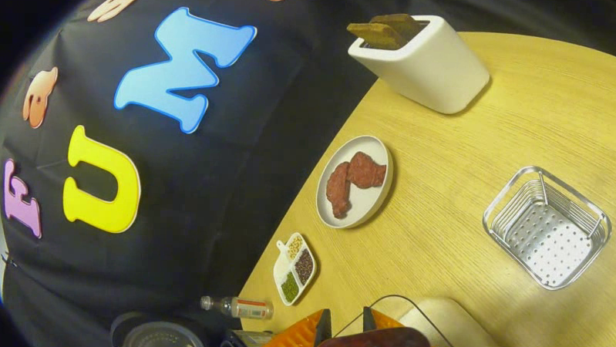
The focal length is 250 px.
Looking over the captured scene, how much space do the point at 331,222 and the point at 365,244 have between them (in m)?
0.10

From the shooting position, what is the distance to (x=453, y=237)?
276 millimetres

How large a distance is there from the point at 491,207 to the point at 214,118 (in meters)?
0.66

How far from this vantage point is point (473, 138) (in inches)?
12.23

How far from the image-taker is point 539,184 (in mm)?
185

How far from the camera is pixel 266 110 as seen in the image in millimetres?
665

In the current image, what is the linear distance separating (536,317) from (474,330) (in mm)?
77

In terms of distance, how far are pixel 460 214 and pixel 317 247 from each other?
0.33 m

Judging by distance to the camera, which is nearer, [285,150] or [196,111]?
[196,111]

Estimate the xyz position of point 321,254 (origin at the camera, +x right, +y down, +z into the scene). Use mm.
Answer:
(27, 195, 505)

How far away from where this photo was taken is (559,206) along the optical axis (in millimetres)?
156

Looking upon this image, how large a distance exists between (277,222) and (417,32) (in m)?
0.71

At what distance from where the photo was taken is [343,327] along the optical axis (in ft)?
1.19

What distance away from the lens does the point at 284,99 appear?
66.5 centimetres

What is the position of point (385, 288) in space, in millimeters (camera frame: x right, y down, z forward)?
(116, 200, 332)

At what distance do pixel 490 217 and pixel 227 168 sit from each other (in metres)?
0.65

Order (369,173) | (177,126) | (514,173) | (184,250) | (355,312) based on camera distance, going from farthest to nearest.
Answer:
1. (184,250)
2. (177,126)
3. (369,173)
4. (355,312)
5. (514,173)

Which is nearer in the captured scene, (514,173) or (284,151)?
(514,173)

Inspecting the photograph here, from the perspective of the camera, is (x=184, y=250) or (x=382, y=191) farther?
(x=184, y=250)

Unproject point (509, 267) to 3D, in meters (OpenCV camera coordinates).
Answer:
(0.225, 0.112, 0.191)

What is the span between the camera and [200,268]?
2.440 feet

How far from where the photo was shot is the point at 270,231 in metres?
0.80

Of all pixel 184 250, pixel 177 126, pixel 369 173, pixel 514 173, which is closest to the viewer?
pixel 514 173
